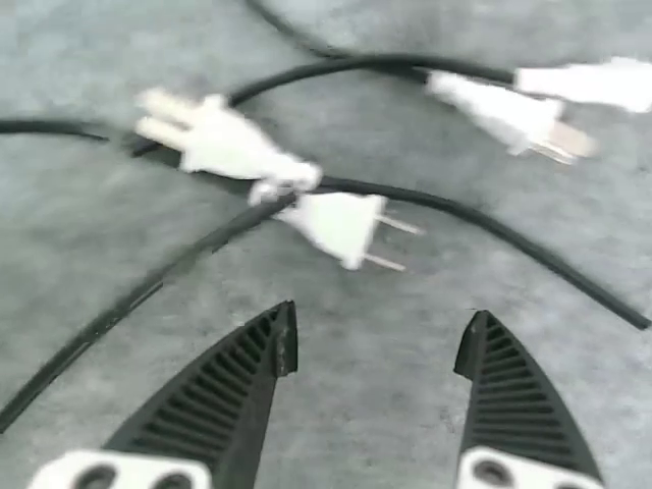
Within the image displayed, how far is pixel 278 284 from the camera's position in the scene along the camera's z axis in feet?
0.507

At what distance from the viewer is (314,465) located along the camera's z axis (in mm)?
156

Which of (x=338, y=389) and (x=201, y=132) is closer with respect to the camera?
(x=201, y=132)

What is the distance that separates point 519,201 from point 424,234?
3.6 centimetres

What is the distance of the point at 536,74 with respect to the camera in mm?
153

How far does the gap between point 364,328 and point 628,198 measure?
10.6 cm

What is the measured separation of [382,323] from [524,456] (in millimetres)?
80

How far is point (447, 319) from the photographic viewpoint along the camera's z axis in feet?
0.525

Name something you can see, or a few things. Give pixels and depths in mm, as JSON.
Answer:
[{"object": "white plug", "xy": [335, 225], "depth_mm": 140}]

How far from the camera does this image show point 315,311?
15.6 centimetres

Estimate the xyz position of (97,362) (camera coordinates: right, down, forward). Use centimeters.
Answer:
(-7.7, 3.8, 14.9)

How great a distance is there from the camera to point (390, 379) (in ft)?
0.519

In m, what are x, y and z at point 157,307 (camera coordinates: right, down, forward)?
(-0.058, 0.020, 0.150)

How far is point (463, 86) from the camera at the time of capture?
0.492 feet

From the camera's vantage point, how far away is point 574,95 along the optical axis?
0.511ft

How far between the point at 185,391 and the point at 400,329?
0.277 feet

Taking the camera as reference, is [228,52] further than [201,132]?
Yes
